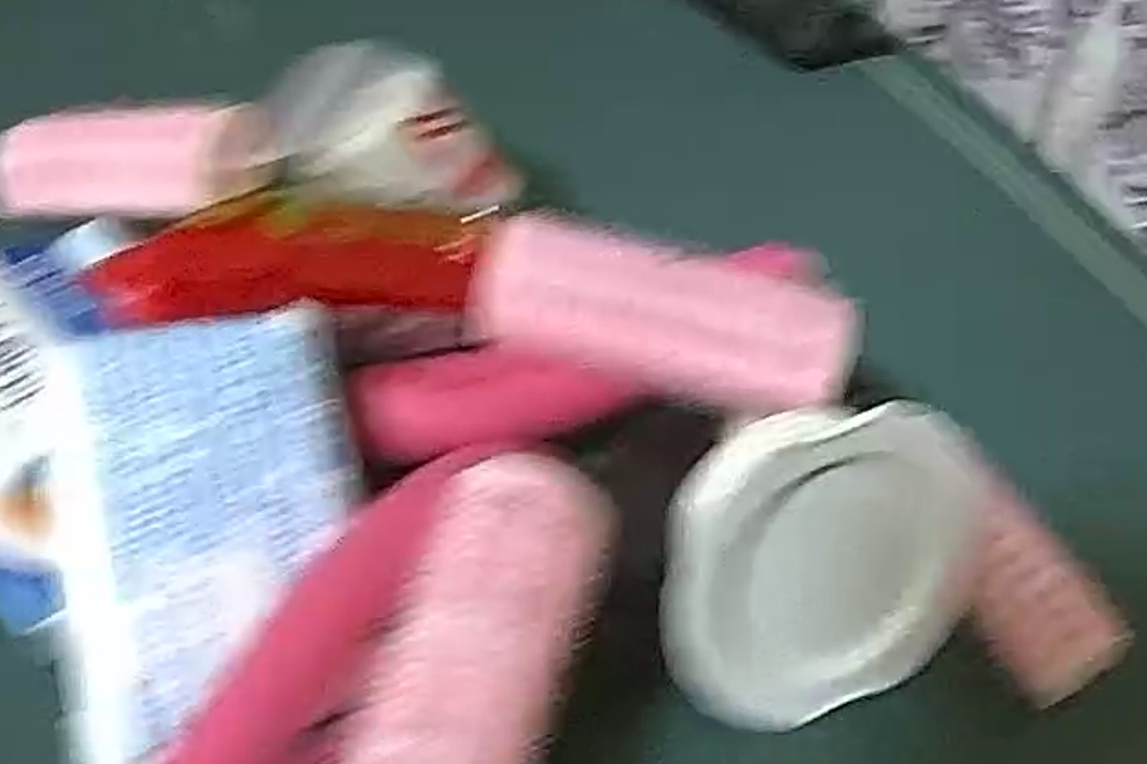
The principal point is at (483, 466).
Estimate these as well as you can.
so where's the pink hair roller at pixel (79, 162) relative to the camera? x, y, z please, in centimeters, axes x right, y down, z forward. (-9.9, -8.5, 23.8)
